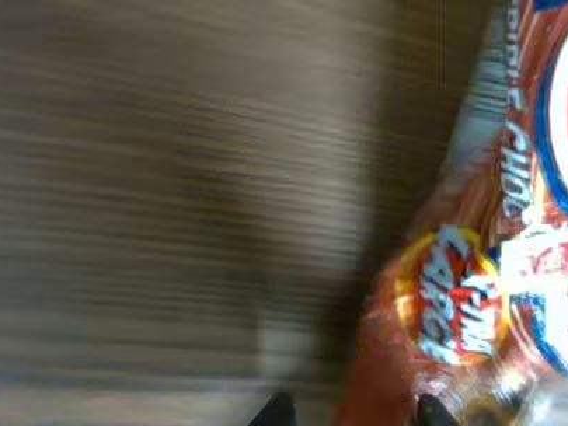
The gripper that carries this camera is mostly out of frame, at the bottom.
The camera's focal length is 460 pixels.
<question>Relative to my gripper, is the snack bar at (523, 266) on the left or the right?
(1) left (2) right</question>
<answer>(2)</answer>
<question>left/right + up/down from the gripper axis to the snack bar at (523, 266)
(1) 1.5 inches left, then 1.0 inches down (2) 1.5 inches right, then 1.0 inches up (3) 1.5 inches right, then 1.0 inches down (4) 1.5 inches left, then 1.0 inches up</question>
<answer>(2)</answer>
